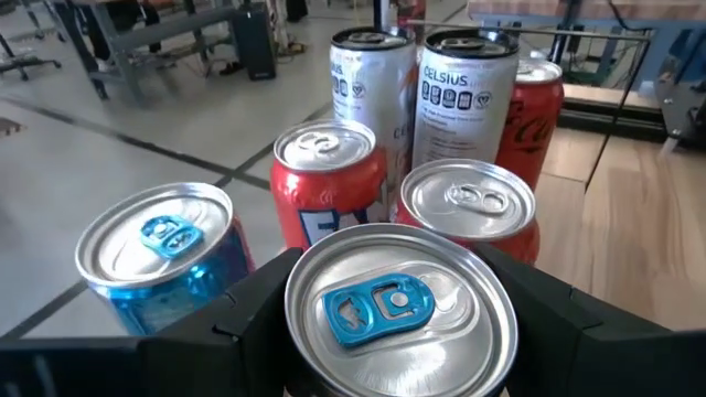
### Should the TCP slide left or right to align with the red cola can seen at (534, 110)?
right

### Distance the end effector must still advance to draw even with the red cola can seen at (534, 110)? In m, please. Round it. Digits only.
0.16

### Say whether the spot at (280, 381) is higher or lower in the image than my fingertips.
lower

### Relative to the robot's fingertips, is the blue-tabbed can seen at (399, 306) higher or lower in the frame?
lower

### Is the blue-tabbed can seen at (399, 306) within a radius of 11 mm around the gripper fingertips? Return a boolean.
false

